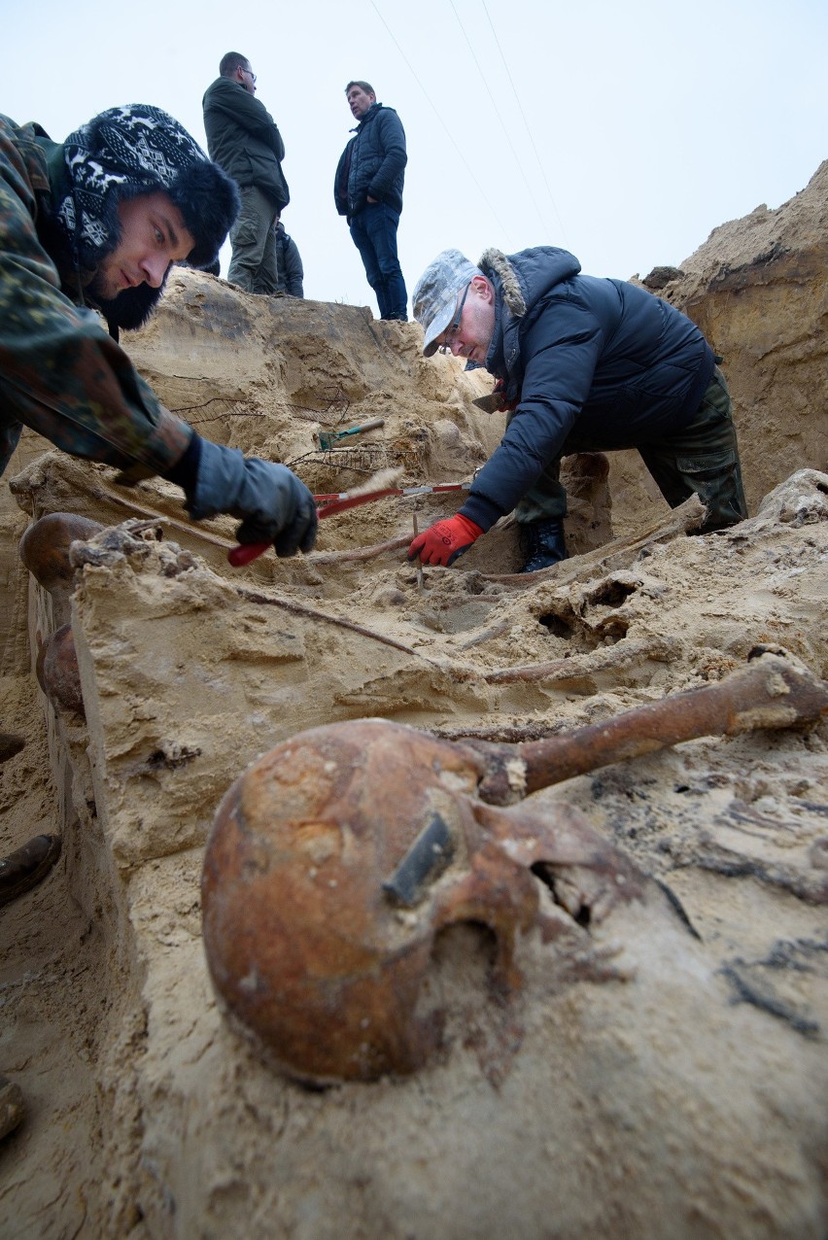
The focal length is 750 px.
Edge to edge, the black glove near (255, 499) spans 0.11 meters.
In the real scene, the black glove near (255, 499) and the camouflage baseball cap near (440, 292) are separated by 0.97 meters, point to point.
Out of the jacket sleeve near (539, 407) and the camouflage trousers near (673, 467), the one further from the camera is the camouflage trousers.
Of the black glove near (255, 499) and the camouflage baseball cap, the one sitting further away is the camouflage baseball cap.
